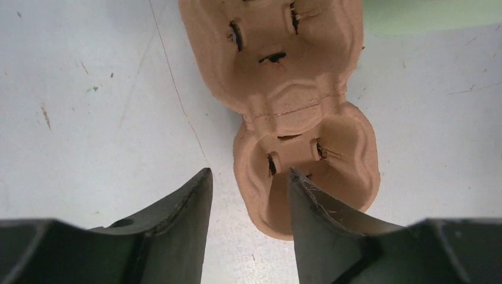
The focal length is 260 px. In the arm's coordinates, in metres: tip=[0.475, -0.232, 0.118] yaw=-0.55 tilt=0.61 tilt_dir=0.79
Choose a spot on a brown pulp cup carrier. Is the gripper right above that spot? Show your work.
Brown pulp cup carrier: at (284, 76)
Going straight down, the gripper lands at: (244, 158)
Offset right in the picture ~ 0.028 m
Offset up in the picture ~ 0.054 m
Picture right, in the arm's axes = (cos(yaw), sin(yaw)) = (cos(-0.55), sin(-0.55)) = (0.853, -0.523)
Picture up, in the arm's axes = (-sin(yaw), cos(yaw)) = (0.523, 0.853)
Move = offset right * picture right + offset up * picture up = 0.028 * (0.853, -0.523) + 0.054 * (0.523, 0.853) = (0.052, 0.031) m
New position = tip + move = (0.475, -0.232) + (0.052, 0.031) = (0.527, -0.201) m
Distance to move = sqrt(0.052**2 + 0.031**2) = 0.061 m
Lined up (within 0.02 m)? 0.061 >= 0.02, so no
